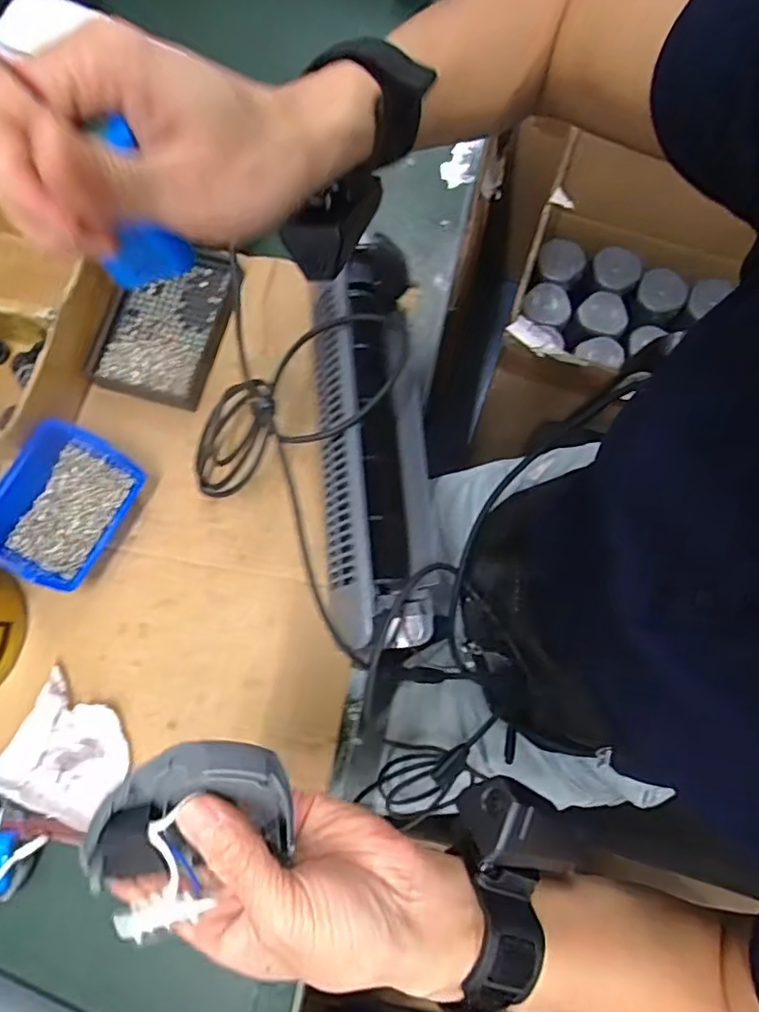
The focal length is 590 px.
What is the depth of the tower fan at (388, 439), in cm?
43.9
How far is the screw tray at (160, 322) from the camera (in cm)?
49.3
